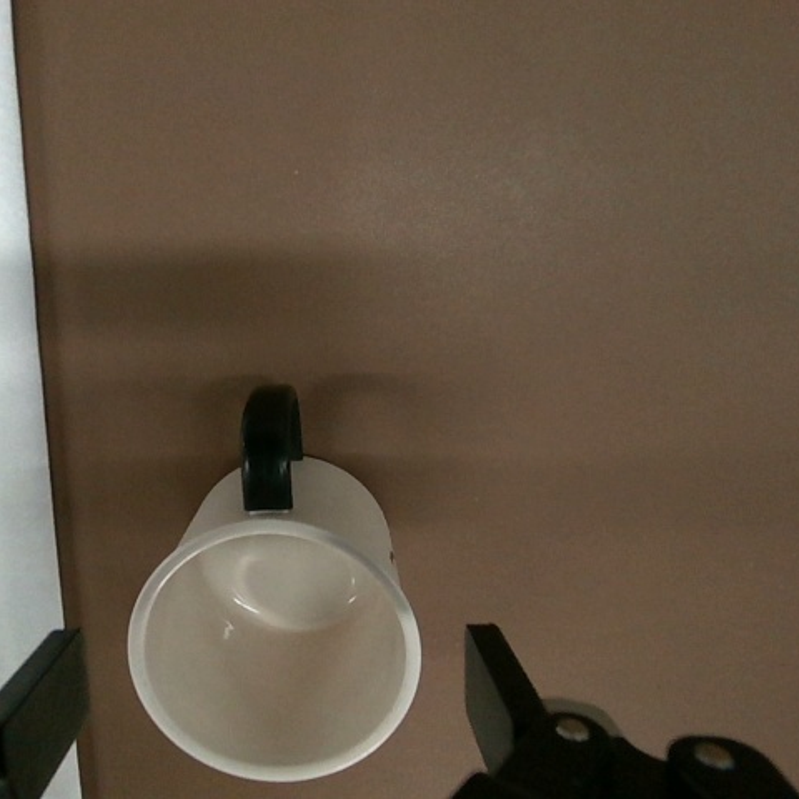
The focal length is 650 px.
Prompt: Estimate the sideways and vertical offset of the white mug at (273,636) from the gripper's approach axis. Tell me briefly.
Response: Move 0.9 cm to the left and 6.0 cm down.

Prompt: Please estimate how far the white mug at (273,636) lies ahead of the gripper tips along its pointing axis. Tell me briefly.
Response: 12.0 cm along the approach axis.

